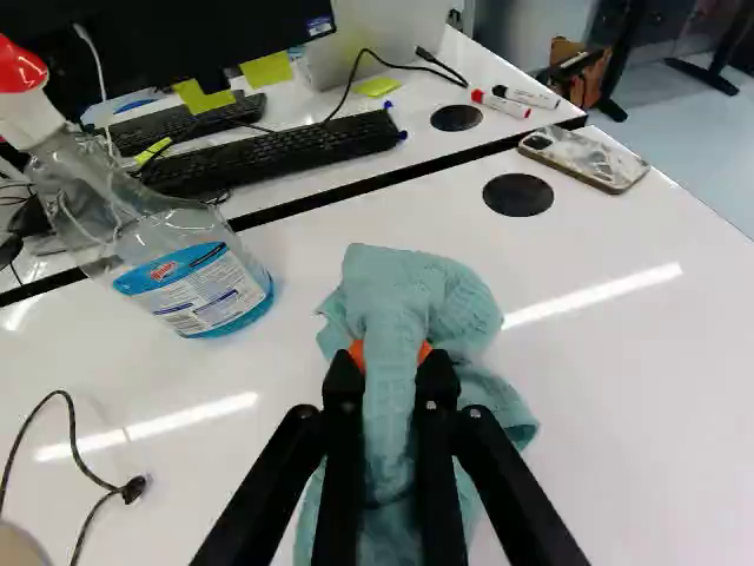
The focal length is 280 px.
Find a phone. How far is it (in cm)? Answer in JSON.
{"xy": [586, 159], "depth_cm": 38.3}
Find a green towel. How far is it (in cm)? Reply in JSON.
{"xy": [407, 296], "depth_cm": 14.7}
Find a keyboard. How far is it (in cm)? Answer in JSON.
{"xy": [272, 144], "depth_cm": 46.6}
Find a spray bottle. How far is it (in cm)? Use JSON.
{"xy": [190, 242], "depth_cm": 22.8}
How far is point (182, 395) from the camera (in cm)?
27.2
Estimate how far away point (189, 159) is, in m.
0.465
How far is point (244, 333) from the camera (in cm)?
31.0
